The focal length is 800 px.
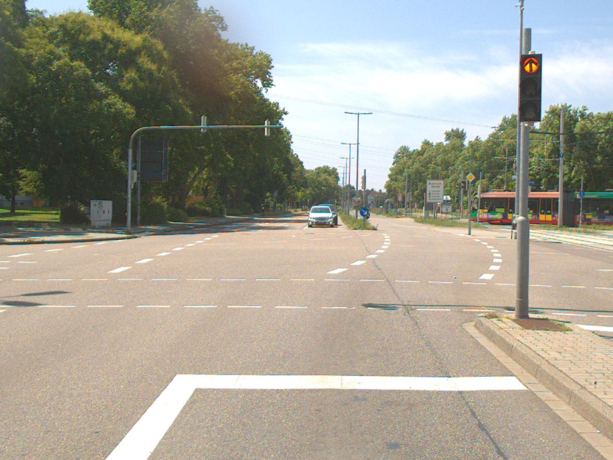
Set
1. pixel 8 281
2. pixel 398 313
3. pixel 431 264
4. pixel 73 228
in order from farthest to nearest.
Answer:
pixel 73 228
pixel 431 264
pixel 8 281
pixel 398 313

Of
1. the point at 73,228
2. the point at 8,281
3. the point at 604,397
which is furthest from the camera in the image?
the point at 73,228

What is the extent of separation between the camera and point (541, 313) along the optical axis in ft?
34.7

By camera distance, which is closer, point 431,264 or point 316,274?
point 316,274

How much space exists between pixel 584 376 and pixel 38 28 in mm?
44746

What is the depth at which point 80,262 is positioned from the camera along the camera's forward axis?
842 inches

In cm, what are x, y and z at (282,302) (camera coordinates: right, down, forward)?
(-38, 108, 1245)

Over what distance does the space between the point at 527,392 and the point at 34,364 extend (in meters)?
4.61

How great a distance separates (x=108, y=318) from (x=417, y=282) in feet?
23.2

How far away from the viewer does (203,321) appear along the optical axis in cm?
1050

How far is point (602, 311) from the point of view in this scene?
12209 mm

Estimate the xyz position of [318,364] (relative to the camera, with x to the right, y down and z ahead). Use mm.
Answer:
(112, 1237, 7714)

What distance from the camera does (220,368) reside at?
7528 mm

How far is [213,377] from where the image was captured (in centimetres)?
704

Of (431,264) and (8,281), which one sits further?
(431,264)

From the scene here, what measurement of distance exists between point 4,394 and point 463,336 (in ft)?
16.4

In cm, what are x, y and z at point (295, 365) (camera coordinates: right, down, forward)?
(-10, 123, 765)

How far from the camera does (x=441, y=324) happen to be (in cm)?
1019

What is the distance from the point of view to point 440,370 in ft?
24.3

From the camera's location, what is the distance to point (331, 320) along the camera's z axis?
1068 cm

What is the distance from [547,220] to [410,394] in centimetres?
7334

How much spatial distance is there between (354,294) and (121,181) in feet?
123

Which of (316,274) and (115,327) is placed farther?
(316,274)
